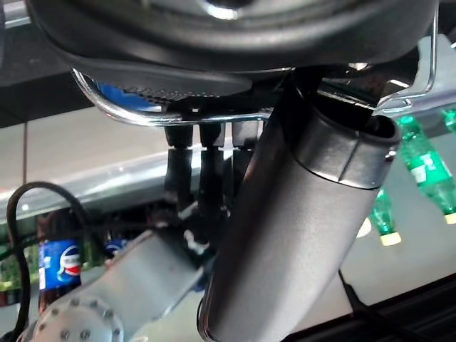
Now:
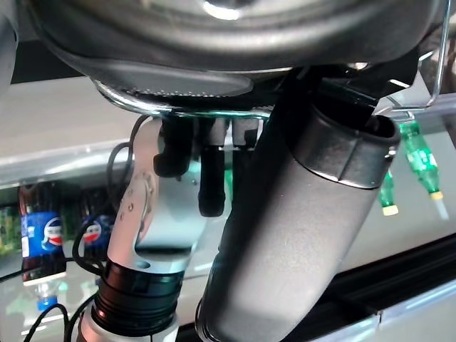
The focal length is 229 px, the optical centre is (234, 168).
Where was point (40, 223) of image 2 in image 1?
[56, 252]
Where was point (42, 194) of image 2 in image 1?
[59, 222]
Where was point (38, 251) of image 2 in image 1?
[54, 283]
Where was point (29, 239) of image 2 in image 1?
[45, 269]
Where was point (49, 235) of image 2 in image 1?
[65, 265]
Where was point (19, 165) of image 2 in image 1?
[35, 193]
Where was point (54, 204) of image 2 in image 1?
[71, 232]
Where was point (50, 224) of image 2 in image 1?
[66, 253]
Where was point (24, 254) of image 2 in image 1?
[41, 286]
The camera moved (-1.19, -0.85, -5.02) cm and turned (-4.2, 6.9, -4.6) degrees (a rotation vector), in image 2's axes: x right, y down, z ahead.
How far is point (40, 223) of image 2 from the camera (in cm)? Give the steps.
Same point in image 1: (56, 252)
Lens distortion: small
With the camera's turn undone = (56, 252) rotated by (4.2, -6.9, 4.6) degrees = (6, 225)
Disparity in x = 6 - 40 = -34 px
Pixels from centre = 6 - 234 = -228 px
Depth = (focal length * move right - pixels from centre * move ahead) / disparity = (229 * (-1.19) - (-228) * (-5.02)) / (-34) = (-272.51 - 1144.56) / (-34) = -1417.07 / (-34) = 41.7 cm
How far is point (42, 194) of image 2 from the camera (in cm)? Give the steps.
Same point in image 1: (59, 222)
Lens distortion: small
With the camera's turn undone = (59, 222) rotated by (4.2, -6.9, 4.6) degrees = (10, 193)
Disparity in x = 10 - 42 = -32 px
Pixels from centre = 10 - 234 = -224 px
Depth = (focal length * move right - pixels from centre * move ahead) / disparity = (229 * (-1.19) - (-224) * (-5.02)) / (-32) = (-272.51 - 1124.48) / (-32) = -1396.99 / (-32) = 43.7 cm
